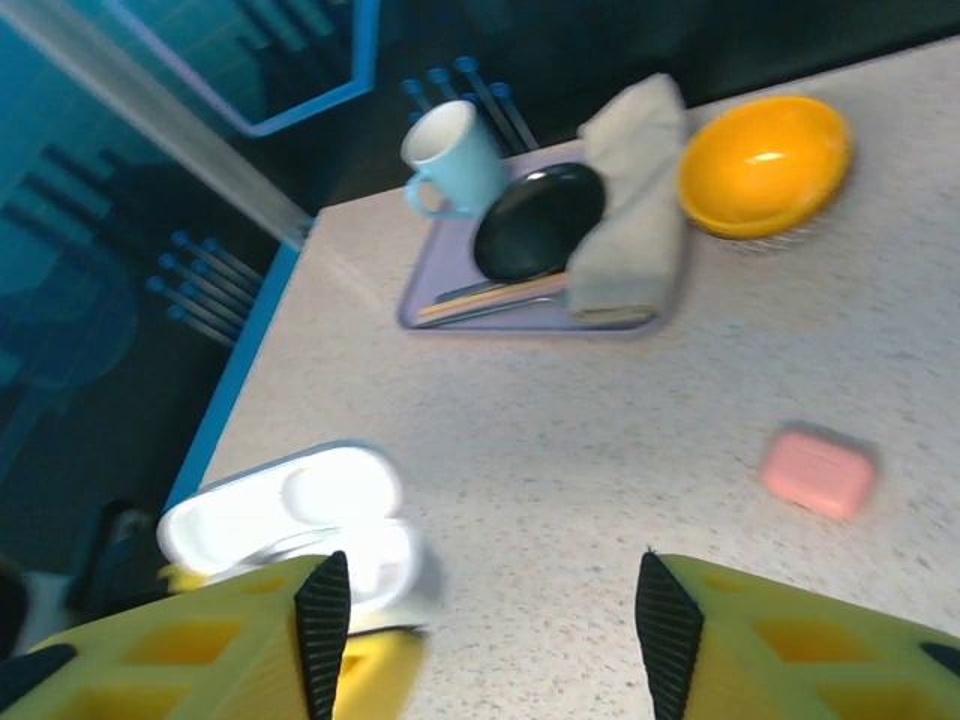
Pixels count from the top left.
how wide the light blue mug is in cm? 9.3 cm
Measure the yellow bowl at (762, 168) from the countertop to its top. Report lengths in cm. 7.8 cm
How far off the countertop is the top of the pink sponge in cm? 2.1 cm
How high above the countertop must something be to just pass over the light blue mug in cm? 10.7 cm
